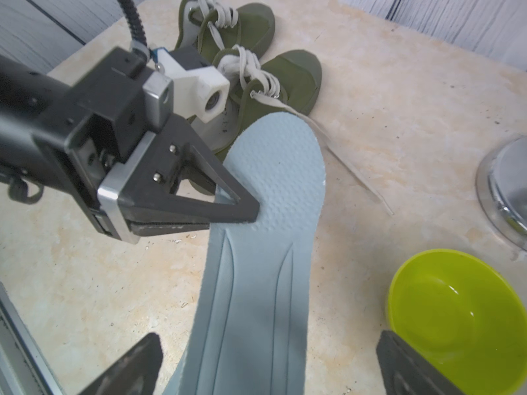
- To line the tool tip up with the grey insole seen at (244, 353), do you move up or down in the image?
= down
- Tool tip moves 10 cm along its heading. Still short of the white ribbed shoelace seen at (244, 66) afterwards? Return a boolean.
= True
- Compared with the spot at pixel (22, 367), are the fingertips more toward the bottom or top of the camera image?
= Top
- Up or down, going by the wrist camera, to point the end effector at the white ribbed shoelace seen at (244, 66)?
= up
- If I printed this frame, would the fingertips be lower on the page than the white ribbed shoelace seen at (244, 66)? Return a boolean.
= True
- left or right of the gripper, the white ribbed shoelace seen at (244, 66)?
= left
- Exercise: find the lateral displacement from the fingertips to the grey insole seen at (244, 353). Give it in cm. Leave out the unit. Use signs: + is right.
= -1.4
